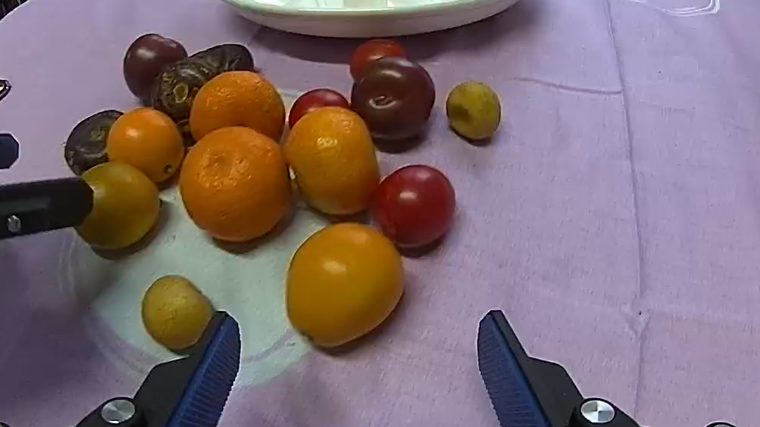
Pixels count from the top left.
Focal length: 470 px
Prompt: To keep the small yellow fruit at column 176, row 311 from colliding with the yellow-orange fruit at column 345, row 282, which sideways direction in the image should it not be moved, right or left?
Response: right

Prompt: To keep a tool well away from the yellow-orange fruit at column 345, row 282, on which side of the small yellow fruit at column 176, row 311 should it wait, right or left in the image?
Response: left

